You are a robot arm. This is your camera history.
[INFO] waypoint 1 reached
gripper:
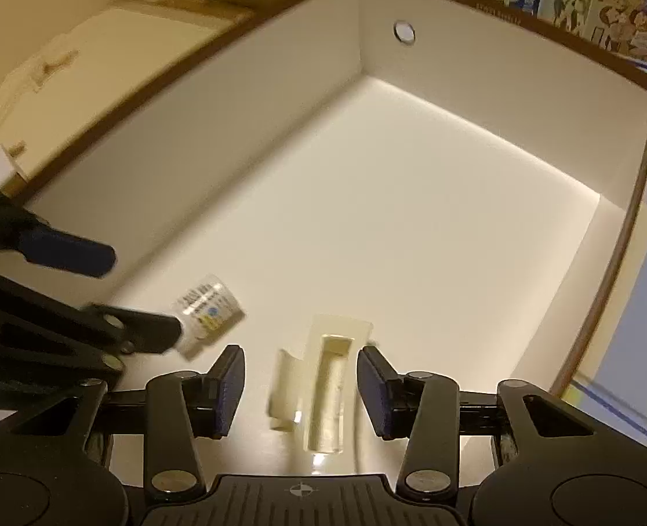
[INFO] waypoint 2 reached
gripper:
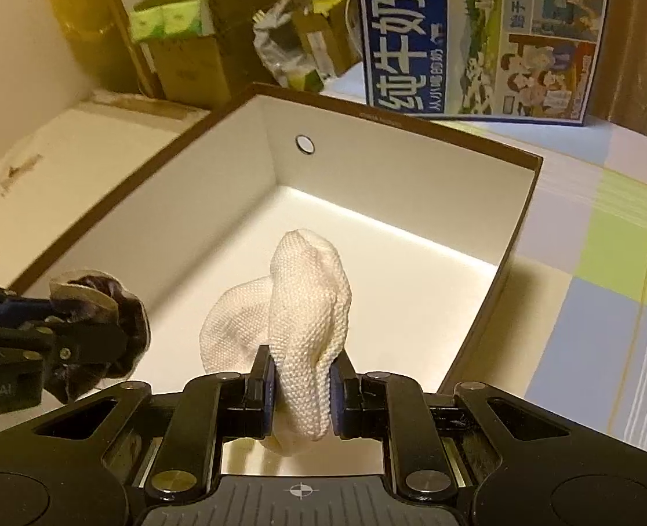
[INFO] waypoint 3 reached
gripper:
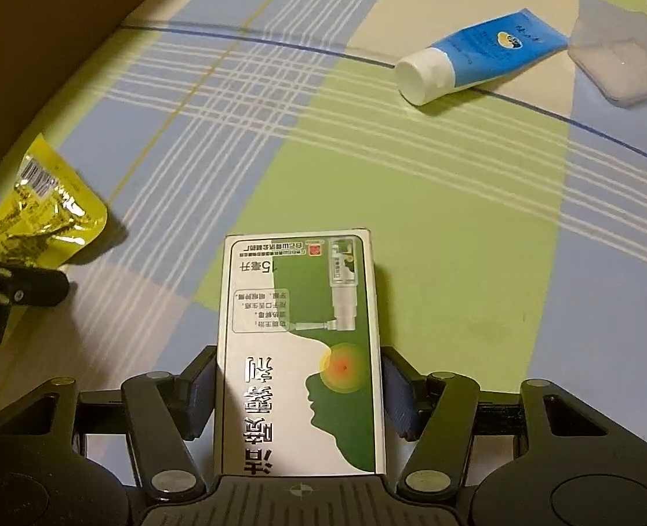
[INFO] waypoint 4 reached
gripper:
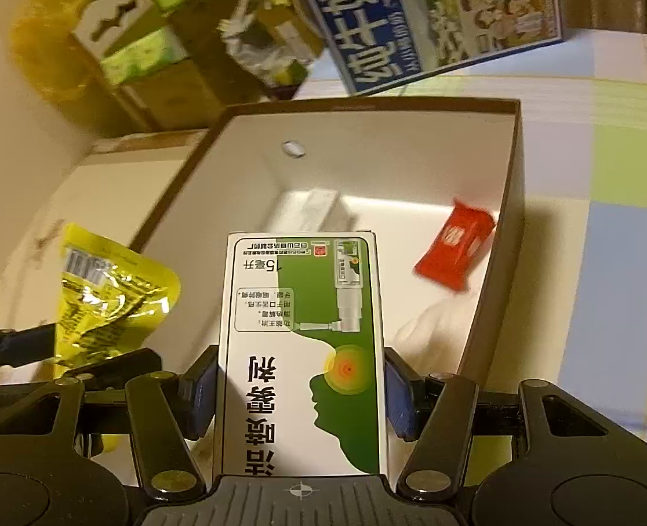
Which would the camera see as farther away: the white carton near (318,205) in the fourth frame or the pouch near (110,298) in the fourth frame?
The white carton is the farther one.
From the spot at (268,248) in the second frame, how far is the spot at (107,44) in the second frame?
Close to 1258 millimeters.
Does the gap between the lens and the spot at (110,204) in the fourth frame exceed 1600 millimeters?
No
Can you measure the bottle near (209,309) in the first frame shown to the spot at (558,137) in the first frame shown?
The distance is about 267 millimeters.
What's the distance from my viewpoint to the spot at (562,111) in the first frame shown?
Close to 257 millimeters.
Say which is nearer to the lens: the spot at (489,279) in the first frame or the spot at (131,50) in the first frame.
That would be the spot at (489,279) in the first frame.
